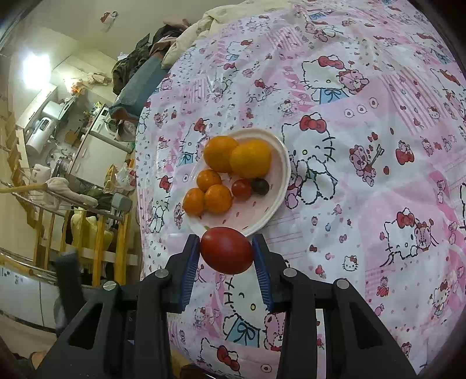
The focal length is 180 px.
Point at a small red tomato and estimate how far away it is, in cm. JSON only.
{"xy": [225, 249], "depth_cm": 11.0}
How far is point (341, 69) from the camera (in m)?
0.20
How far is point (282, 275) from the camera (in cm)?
7.5
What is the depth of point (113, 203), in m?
1.81
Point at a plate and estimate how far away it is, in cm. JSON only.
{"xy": [248, 216], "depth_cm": 25.8}
